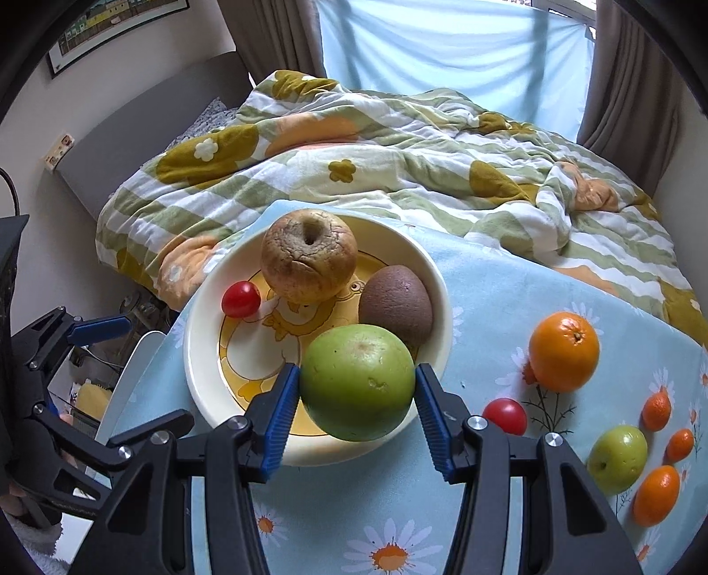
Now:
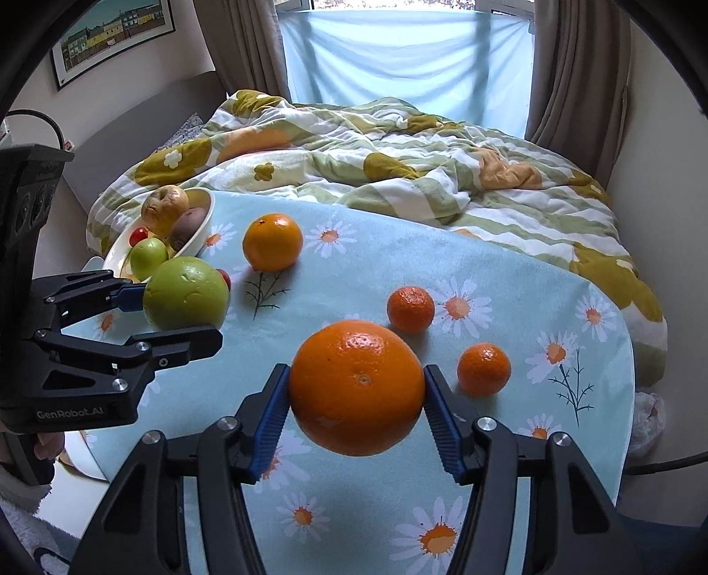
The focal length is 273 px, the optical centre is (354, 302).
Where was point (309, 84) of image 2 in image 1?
[347, 68]
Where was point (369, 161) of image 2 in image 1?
[475, 171]
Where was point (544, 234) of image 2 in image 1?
[632, 265]
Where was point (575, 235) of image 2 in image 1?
[652, 265]
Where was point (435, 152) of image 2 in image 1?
[520, 161]
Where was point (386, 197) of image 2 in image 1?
[527, 229]
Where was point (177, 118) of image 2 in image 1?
[195, 104]
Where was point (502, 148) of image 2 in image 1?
[573, 159]
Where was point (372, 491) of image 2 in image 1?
out of view
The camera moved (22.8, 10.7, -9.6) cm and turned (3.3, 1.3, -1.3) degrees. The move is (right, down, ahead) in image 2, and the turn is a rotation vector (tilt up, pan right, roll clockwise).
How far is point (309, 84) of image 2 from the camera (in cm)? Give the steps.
In image 1: (347, 68)
Lens distortion: too large to triangulate
Depth by eye ≈ 119.5 cm
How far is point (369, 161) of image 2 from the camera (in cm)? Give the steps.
In image 1: (475, 171)
Lens distortion: too large to triangulate
Depth by eye ≈ 63.5 cm
